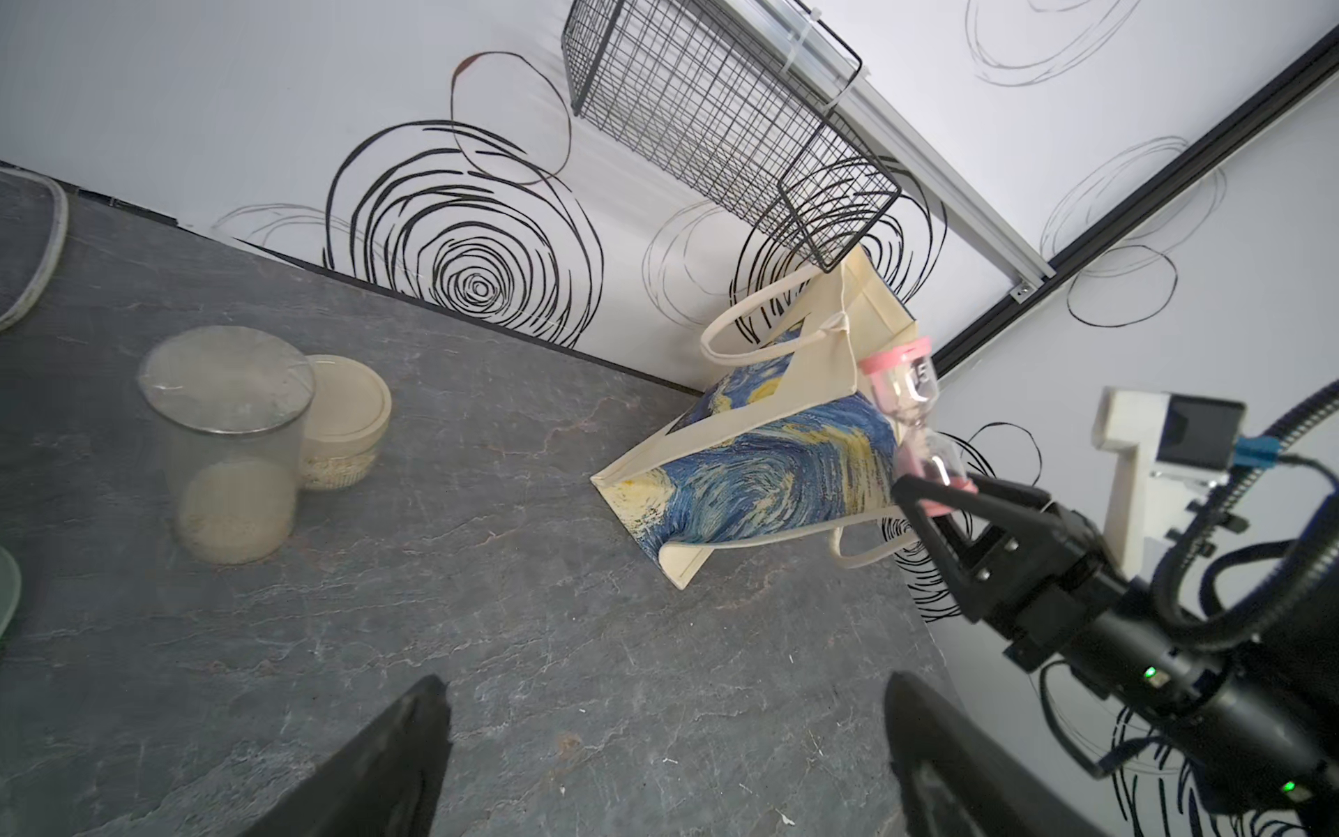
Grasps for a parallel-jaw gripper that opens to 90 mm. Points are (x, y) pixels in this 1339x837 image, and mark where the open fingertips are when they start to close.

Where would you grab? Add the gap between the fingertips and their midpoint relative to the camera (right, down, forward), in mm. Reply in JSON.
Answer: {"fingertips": [[114, 413], [331, 411]], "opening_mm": 90, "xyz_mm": [-244, -6, 265]}

